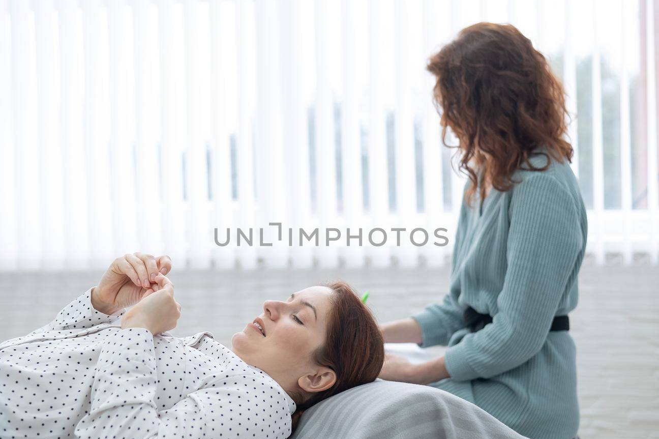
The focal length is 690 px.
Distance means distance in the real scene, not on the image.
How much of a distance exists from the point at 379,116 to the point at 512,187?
49.1 inches

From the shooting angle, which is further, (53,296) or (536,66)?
(53,296)

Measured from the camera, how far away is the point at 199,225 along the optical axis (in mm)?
2912

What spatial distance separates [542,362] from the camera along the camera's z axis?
5.36ft

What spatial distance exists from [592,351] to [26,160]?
2535 mm

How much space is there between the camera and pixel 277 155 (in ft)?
9.45

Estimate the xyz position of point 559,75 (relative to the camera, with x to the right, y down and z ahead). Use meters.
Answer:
(0.91, -0.57, 2.72)

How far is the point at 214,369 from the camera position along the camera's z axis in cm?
135

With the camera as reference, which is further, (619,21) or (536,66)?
(619,21)

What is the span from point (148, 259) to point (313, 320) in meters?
0.37

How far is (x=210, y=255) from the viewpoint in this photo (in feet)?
9.62

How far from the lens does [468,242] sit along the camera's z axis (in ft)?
5.99

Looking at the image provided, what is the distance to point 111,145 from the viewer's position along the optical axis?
2953 mm

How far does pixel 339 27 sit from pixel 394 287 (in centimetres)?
110

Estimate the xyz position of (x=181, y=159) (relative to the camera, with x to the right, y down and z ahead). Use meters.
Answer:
(-0.63, -0.25, 2.94)

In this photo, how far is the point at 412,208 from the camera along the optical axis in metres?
2.81

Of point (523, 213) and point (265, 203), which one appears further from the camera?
point (265, 203)

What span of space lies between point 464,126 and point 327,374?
28.2 inches

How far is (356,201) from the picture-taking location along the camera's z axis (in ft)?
9.33

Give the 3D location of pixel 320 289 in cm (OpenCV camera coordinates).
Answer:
(-2, 15, 150)

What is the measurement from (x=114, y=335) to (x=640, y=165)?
7.38 feet
